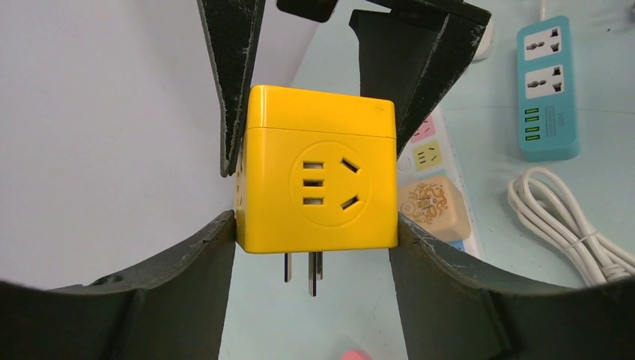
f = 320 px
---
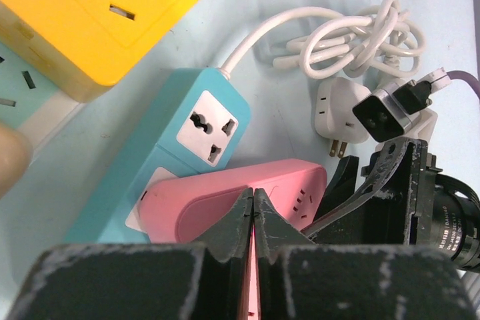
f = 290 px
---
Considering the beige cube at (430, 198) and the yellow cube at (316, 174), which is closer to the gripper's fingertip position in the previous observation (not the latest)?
The yellow cube.
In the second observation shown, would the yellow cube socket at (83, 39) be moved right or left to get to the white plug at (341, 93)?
Right.
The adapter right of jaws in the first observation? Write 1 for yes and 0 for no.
1
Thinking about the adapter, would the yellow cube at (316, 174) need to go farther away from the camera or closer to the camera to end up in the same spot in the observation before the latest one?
Farther.
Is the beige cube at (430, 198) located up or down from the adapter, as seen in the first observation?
Down.
